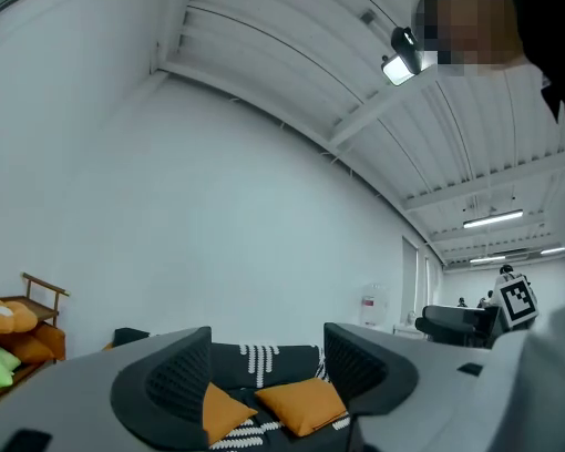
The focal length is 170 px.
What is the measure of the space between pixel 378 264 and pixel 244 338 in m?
1.964

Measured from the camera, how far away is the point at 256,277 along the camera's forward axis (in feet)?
3.762

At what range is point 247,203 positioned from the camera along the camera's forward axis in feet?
4.178

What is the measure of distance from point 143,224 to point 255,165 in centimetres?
97.7

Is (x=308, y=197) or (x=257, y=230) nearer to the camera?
(x=257, y=230)

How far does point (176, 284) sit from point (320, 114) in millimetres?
2057

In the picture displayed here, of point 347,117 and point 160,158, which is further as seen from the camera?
point 347,117

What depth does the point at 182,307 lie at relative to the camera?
0.830m

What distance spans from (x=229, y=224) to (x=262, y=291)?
0.539m

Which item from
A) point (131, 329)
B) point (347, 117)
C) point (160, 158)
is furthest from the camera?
point (347, 117)

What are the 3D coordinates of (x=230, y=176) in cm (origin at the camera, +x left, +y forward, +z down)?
(39.6, 125.7, -39.1)

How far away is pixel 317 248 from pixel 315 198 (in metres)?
0.516

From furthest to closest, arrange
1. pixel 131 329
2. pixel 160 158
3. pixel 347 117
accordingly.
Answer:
pixel 347 117 → pixel 160 158 → pixel 131 329

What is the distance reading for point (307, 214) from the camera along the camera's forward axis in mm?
1587

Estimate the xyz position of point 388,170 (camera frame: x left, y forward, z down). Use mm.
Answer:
(-1526, 2201, -833)

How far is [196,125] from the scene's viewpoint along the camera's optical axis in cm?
120.7

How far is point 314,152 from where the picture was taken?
192.7 cm

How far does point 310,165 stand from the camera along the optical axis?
5.959ft

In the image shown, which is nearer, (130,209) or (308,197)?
(130,209)

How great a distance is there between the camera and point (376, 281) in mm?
1982

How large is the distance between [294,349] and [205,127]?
1938mm

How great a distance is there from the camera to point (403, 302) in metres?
2.532

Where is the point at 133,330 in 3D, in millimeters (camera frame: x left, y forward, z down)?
(829, 616, 566)
